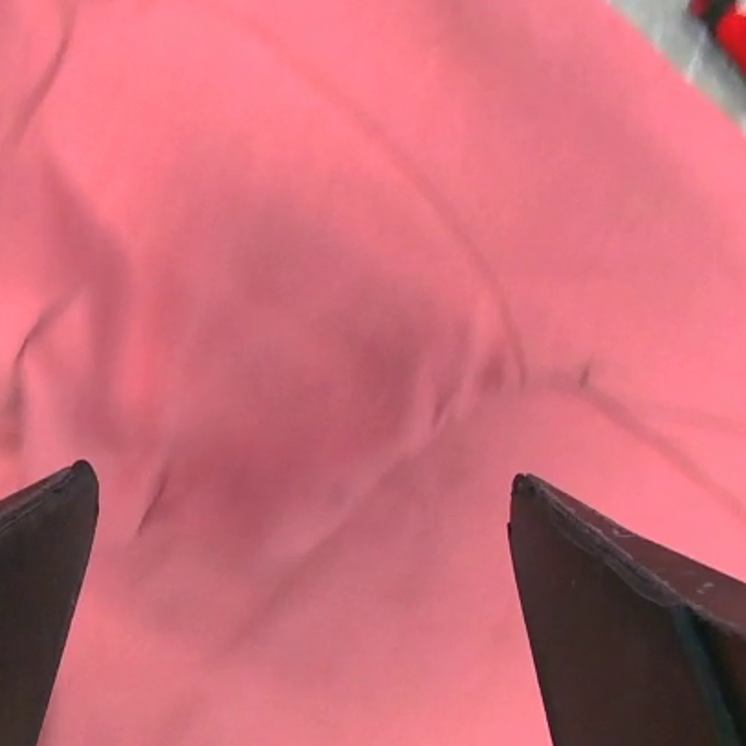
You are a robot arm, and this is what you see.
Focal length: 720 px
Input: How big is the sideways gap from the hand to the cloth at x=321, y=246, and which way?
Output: 0.2 cm to the right.
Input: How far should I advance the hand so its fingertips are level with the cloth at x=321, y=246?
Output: 10.8 cm.
